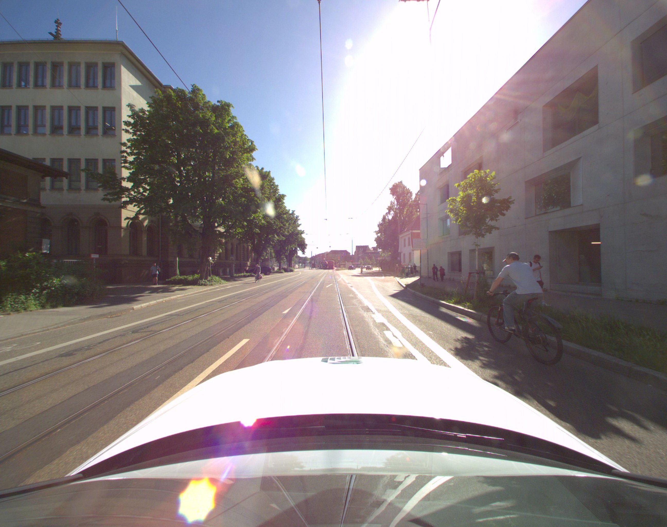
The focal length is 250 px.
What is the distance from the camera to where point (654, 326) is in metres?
5.67

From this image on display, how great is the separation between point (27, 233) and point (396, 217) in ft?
205

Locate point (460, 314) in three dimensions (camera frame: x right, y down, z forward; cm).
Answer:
(400, 168, 816)

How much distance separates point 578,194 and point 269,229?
31.7 metres

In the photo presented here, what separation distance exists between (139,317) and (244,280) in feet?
70.1

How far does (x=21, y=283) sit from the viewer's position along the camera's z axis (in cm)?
909

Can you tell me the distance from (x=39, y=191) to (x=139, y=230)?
8055 mm

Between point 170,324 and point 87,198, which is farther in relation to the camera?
point 87,198

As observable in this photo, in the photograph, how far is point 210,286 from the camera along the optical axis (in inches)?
811

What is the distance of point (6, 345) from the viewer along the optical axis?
546cm

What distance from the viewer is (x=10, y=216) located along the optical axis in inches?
531

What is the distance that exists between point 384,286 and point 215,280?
14.5 m

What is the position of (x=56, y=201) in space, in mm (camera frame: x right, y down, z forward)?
(-23072, -4891, 20426)

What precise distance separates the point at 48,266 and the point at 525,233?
2282 centimetres

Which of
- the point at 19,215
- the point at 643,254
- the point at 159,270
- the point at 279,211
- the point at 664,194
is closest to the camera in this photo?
the point at 664,194

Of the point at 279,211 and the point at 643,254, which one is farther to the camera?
the point at 279,211

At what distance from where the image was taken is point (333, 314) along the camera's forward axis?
7727 millimetres

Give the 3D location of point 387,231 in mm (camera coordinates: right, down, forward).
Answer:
(13129, -7814, 66011)

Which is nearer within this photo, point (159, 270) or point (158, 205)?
point (158, 205)

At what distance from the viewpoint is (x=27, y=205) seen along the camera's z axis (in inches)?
555

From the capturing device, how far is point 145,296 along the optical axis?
13.7 metres

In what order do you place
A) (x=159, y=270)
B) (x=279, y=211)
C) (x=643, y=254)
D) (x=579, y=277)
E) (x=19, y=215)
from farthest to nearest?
1. (x=279, y=211)
2. (x=159, y=270)
3. (x=19, y=215)
4. (x=579, y=277)
5. (x=643, y=254)

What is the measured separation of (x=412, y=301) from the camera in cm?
1081
